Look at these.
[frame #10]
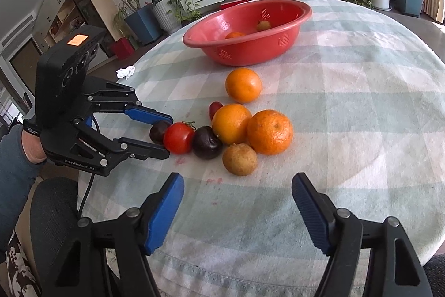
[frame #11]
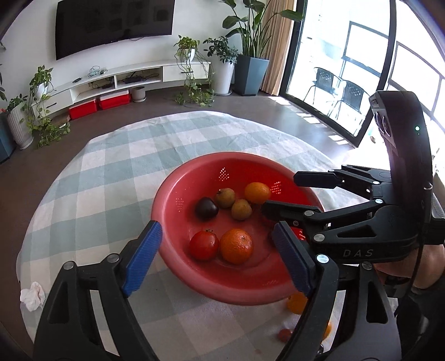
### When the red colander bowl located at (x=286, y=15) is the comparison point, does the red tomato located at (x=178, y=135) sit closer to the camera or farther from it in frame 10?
closer

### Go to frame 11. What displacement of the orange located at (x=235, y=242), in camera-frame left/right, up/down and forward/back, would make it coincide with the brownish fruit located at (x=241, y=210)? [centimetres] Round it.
1 centimeter right, then 3 centimeters up, then 5 centimeters forward

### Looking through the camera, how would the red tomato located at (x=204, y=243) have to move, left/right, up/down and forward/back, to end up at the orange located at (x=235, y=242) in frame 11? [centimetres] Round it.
3 centimeters right, then 0 centimeters up, then 0 centimeters back

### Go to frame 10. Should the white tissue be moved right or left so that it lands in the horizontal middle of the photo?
right

